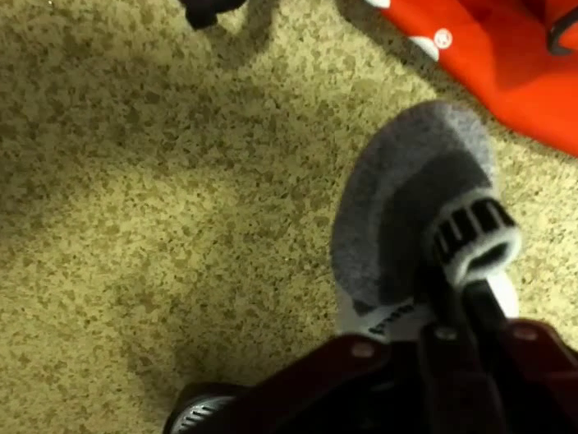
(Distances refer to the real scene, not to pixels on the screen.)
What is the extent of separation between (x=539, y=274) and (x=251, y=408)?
0.34m

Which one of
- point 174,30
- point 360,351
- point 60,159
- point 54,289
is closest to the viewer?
point 360,351

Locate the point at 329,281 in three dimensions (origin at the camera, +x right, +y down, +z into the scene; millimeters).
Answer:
(29, 45, 418)

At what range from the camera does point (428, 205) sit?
15.5cm

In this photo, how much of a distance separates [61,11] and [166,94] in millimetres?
74

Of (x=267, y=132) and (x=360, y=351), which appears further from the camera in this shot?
(x=267, y=132)

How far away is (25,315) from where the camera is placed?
1.517 ft

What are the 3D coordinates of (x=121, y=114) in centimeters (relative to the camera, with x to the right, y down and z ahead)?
(-10.4, -6.4, 39.4)

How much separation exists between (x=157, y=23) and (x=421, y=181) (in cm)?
26.4

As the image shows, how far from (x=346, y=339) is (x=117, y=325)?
36.8 cm

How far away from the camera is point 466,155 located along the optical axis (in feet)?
0.51

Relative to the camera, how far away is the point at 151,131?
396mm

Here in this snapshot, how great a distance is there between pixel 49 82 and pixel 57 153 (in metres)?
0.04

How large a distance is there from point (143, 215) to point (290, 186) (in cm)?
10.3

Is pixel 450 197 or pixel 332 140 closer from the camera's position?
pixel 450 197

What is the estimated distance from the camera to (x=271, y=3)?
357 mm

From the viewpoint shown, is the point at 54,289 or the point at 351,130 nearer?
the point at 351,130

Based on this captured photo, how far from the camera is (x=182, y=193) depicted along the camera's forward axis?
0.41m

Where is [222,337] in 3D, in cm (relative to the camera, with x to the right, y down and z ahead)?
(-4.9, 8.9, 44.8)

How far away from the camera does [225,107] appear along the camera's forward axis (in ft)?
1.26

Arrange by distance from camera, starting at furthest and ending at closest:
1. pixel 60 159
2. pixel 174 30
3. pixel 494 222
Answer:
pixel 60 159 > pixel 174 30 > pixel 494 222

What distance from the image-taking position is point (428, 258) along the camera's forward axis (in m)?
0.16

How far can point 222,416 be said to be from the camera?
9.9 cm
